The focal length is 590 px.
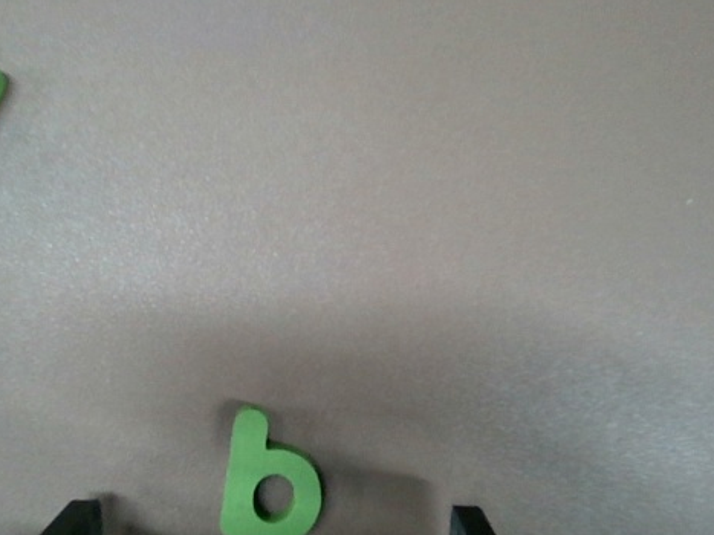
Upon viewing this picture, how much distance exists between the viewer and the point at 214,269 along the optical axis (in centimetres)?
15.3

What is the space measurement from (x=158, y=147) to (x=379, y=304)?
0.234 ft

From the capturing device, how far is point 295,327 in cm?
15.4

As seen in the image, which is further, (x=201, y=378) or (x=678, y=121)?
(x=678, y=121)

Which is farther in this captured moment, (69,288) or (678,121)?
(678,121)

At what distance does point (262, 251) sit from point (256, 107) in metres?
0.038

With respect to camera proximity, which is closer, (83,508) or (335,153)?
(83,508)

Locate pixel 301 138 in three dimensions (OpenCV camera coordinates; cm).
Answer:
(-1.5, -3.4, 15.9)

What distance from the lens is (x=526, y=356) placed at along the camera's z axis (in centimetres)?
16.0

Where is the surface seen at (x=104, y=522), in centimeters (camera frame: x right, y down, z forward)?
(-6.5, 6.6, 14.4)

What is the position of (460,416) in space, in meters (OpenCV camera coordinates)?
(0.027, 0.040, 0.157)

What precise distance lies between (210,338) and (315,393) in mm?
31

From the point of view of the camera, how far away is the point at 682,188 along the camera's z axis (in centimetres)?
16.9

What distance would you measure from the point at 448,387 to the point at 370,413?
0.071 ft

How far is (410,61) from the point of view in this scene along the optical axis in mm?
164

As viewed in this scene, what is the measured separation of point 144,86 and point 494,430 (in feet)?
0.426

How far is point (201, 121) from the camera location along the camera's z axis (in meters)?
0.156

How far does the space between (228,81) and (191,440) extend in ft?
0.311

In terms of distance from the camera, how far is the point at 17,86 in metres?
0.152

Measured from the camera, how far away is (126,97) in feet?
0.508

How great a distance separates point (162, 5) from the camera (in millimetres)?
158
